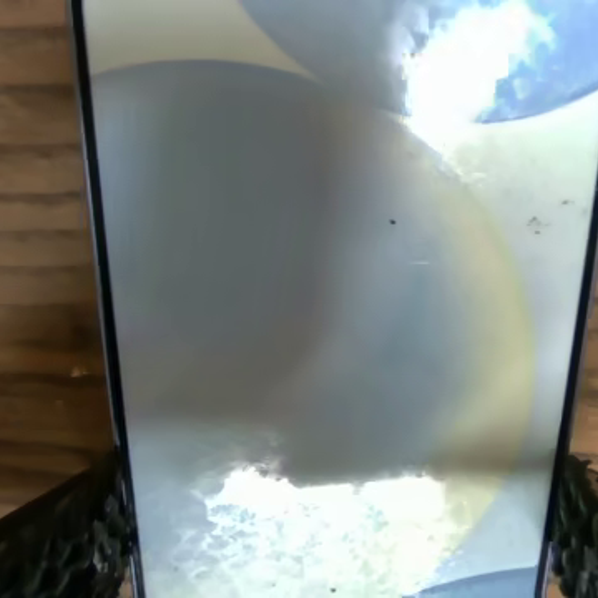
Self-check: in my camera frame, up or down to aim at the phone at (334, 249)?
up
